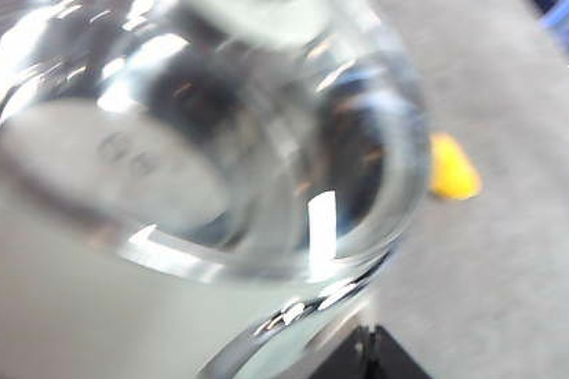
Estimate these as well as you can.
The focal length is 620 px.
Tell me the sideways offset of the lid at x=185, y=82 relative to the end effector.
left: 10.9 cm
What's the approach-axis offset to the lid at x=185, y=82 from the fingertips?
approximately 26.4 cm
